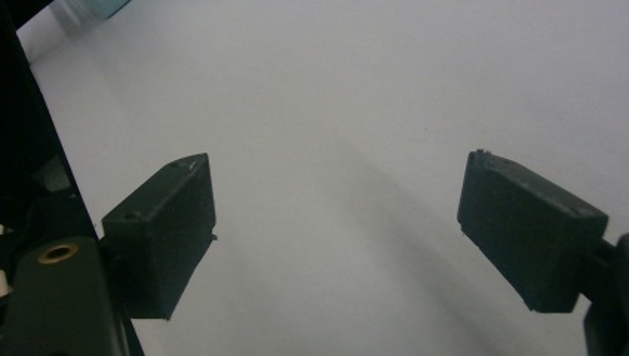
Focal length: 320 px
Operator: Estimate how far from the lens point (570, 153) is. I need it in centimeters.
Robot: 14.3 cm
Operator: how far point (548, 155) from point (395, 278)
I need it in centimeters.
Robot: 9.0 cm
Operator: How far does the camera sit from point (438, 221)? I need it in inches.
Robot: 5.9 in
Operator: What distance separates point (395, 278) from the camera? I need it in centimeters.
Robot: 14.4 cm
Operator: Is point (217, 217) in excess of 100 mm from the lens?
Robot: Yes
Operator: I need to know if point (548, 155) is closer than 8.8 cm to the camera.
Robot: No
